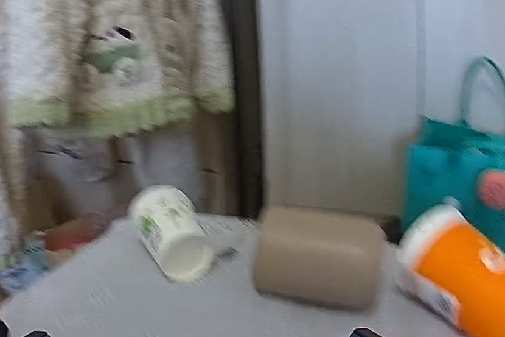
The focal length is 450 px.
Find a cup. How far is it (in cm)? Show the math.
Position in the image: (163, 215)
Opposite edges: (149, 188), (196, 279)
Span in pixels = sqrt((196 - 149)**2 + (279 - 188)**2) = 102 px
Actual span ~ 10.5 cm
Distance = focal length * actual span / span in pixels = 450 * 10.5 / 102 = 46.3 cm
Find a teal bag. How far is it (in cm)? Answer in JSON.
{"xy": [502, 182], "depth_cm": 64.2}
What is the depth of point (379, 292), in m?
0.387
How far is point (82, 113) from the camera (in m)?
0.773
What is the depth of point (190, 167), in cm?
113.8
